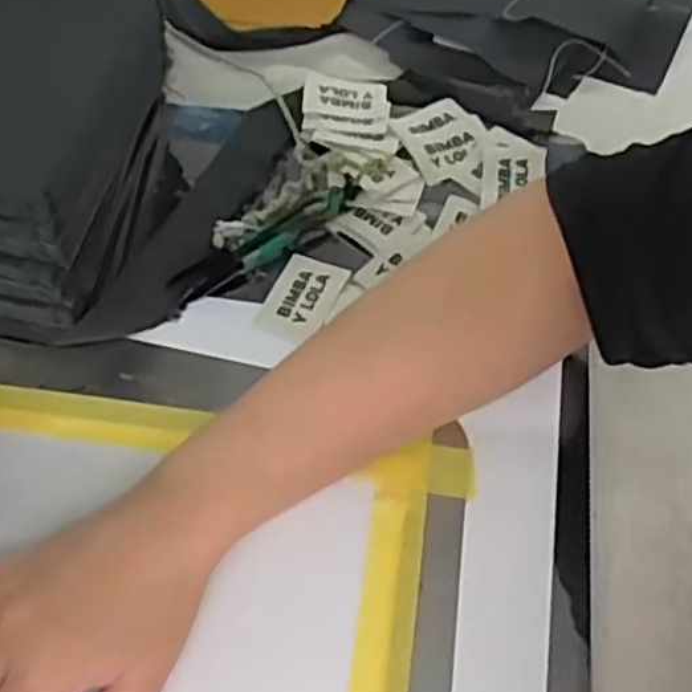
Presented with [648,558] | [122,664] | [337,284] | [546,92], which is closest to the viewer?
[122,664]

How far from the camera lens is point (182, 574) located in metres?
0.33

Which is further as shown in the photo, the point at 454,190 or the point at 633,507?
the point at 454,190

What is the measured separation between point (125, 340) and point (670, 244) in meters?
0.26

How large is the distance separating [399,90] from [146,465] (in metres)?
0.28

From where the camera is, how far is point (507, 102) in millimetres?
505

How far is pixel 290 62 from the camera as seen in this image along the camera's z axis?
1.807 ft

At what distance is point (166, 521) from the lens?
1.098 ft

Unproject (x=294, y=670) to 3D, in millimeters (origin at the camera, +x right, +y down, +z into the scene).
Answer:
(-22, 140, 363)

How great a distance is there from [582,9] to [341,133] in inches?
7.27

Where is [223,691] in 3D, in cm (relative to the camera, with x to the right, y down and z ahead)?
(-5.3, 14.8, 35.8)

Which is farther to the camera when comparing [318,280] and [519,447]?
[318,280]

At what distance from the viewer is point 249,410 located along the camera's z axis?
0.35m

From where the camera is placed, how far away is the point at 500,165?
0.49m

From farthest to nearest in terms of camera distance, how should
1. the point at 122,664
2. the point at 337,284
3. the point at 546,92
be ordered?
the point at 546,92
the point at 337,284
the point at 122,664

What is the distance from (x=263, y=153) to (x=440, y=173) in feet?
0.34

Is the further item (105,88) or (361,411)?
(105,88)

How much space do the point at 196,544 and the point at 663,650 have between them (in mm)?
214

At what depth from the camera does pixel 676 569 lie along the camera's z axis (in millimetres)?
396

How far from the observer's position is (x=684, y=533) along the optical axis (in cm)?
40.2

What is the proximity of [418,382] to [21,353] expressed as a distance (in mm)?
208

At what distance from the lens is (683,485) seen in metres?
0.41

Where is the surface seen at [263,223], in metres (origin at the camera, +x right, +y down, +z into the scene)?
(-0.045, -0.066, 0.462)
